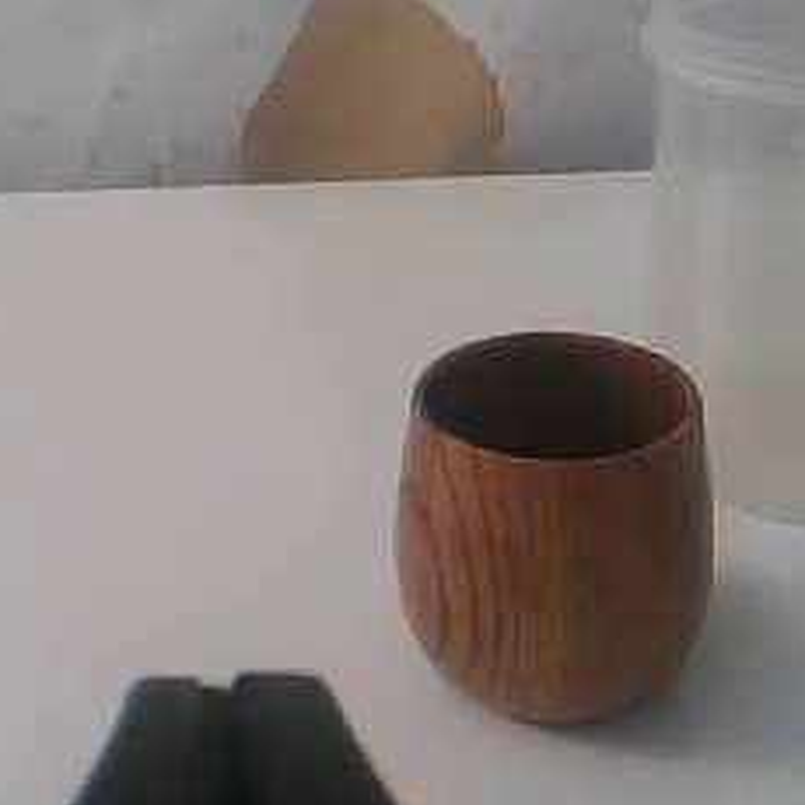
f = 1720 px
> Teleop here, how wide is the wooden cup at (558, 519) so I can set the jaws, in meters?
0.073 m.
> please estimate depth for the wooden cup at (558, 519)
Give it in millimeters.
384 mm.
